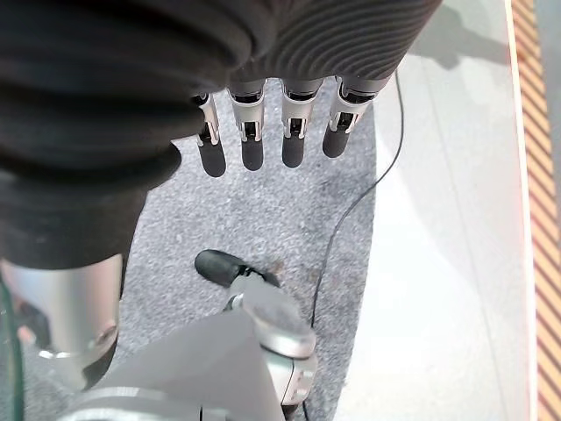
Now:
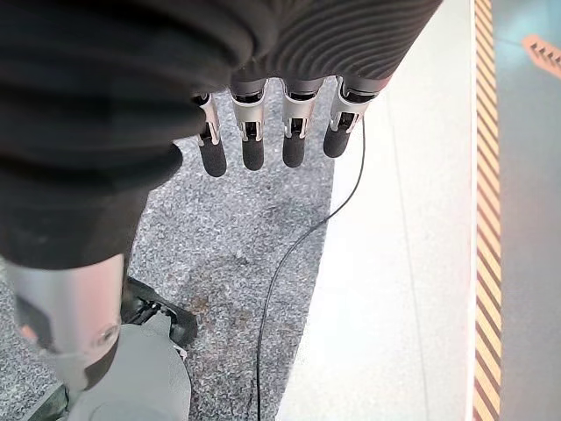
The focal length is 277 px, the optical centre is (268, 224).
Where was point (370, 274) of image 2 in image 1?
[421, 228]
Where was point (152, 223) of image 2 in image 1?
[232, 209]
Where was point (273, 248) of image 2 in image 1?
[330, 216]
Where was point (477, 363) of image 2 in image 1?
[538, 299]
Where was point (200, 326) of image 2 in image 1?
[281, 284]
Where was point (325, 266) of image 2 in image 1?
[378, 226]
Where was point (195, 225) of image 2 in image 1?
[264, 206]
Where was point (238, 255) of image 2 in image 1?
[302, 226]
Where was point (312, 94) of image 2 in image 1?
on the gripper
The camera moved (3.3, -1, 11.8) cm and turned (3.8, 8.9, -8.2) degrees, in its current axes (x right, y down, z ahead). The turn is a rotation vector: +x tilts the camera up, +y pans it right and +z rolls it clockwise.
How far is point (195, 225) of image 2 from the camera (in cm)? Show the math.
Same point in image 1: (264, 206)
Lens distortion: small
Without the rotation = (264, 206) rotated by (-3.8, -8.9, 8.2) degrees = (222, 221)
Shift in x = 222 - 195 = 27 px
Pixels from centre = 222 - 268 = -46 px
Depth = (focal length * move right - pixels from centre * move ahead) / shift = (277 * 3.3 - (-46) * 11.8) / 27 = (914.1 - (-542.8)) / 27 = 1456.9 / 27 = 54.0 cm
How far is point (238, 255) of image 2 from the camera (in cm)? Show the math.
Same point in image 1: (302, 226)
Lens distortion: small
Without the rotation = (302, 226) rotated by (-3.8, -8.9, 8.2) degrees = (257, 246)
Shift in x = 257 - 238 = 19 px
Pixels from centre = 257 - 268 = -11 px
Depth = (focal length * move right - pixels from centre * move ahead) / shift = (277 * 3.3 - (-11) * 11.8) / 19 = (914.1 - (-129.8)) / 19 = 1043.9 / 19 = 54.9 cm
